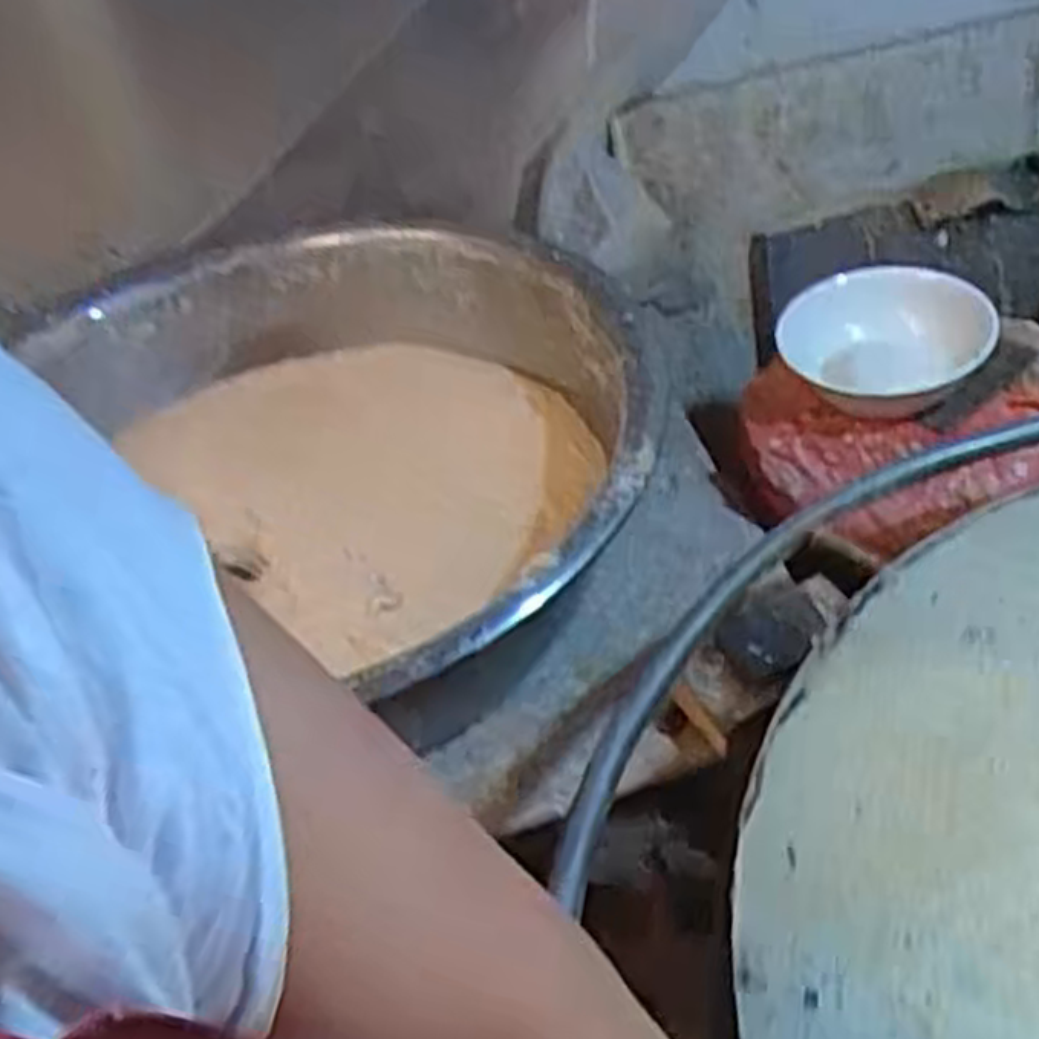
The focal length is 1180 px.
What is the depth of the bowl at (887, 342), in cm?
104.6
